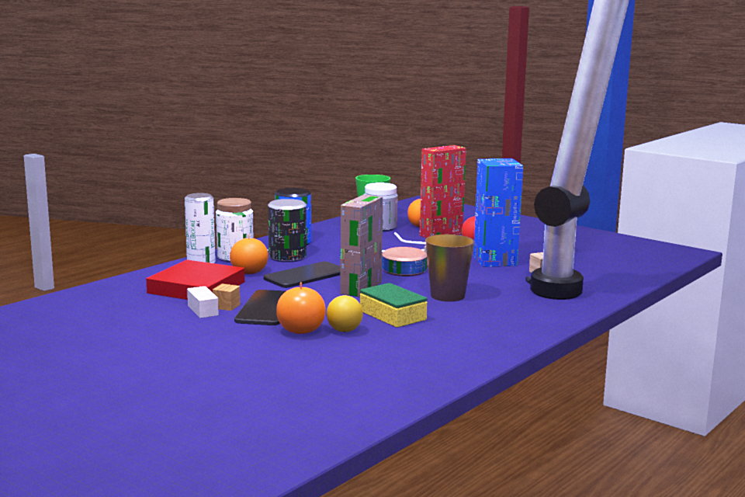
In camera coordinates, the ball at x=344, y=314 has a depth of 4.9 feet.
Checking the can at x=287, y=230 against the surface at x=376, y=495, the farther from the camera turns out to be the surface at x=376, y=495.
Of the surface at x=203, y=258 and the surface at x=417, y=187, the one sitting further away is the surface at x=417, y=187.
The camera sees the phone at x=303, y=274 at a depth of 5.8 feet.
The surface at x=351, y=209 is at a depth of 5.4 feet.
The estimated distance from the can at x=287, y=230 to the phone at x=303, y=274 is 0.4 feet.
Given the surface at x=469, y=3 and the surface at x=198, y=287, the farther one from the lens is the surface at x=469, y=3.
